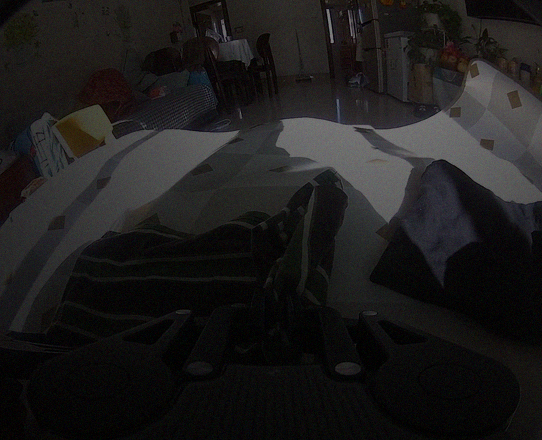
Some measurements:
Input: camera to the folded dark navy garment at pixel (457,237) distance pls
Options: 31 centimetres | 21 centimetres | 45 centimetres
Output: 21 centimetres
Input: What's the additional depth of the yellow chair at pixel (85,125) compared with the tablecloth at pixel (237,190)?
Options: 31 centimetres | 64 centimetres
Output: 31 centimetres
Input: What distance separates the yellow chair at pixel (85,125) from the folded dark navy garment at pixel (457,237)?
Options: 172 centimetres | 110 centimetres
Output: 110 centimetres
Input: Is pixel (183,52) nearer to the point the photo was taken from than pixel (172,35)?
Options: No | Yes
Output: Yes
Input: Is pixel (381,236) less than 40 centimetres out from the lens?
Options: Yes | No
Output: Yes
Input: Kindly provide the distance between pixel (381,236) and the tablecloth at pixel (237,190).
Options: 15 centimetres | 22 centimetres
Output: 22 centimetres
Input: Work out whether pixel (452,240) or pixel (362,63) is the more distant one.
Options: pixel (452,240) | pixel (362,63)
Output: pixel (362,63)
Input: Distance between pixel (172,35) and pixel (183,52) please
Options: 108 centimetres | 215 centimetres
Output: 108 centimetres
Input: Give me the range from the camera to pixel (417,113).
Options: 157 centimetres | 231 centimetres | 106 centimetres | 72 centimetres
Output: 157 centimetres
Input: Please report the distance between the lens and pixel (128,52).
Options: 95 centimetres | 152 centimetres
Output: 152 centimetres
